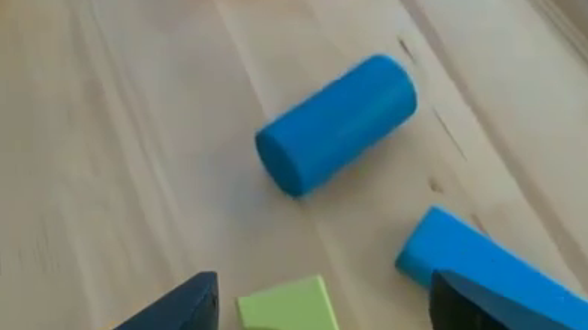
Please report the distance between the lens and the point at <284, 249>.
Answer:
about 19.1 cm
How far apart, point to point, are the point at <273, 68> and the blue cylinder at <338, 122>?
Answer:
about 6.0 cm
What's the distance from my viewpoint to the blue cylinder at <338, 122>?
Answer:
about 18.7 cm
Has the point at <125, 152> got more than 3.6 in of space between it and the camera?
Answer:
yep
